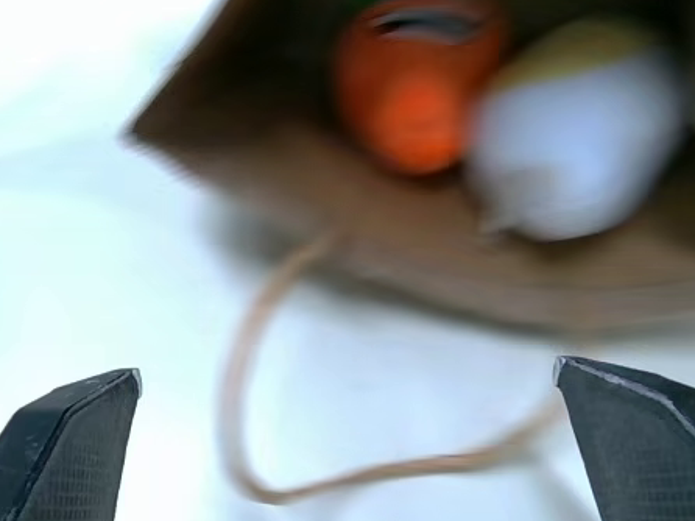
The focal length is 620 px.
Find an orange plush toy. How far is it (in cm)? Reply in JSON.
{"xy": [418, 55], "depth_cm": 19.7}
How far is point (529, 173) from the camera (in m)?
0.185
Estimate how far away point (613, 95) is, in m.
0.176
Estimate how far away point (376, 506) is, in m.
0.165
